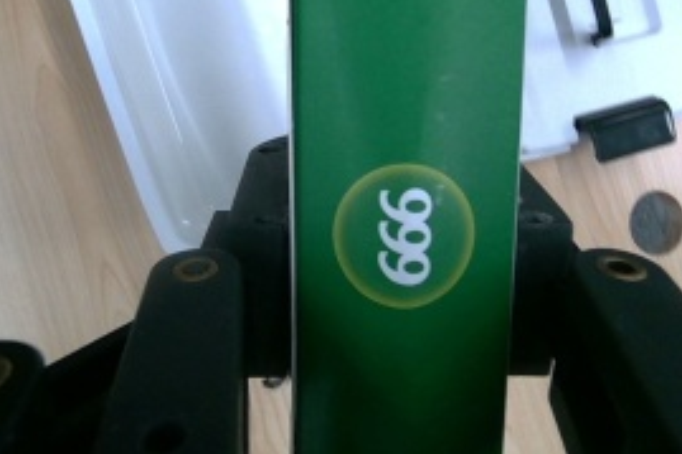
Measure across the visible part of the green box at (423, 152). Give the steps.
Physical size: about 2.7 cm
Edges: (292, 152), (518, 152)
Apparent size = 518 - 292 = 226 px
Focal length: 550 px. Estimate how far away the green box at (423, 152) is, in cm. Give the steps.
Distance = focal length * physical size / apparent size = 550 * 2.7 / 226 = 6.6 cm
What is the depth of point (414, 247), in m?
0.07
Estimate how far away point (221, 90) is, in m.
0.36
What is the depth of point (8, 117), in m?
0.33
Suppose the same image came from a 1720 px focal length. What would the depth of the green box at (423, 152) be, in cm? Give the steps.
Distance = focal length * physical size / apparent size = 1720 * 2.7 / 226 = 20.5 cm
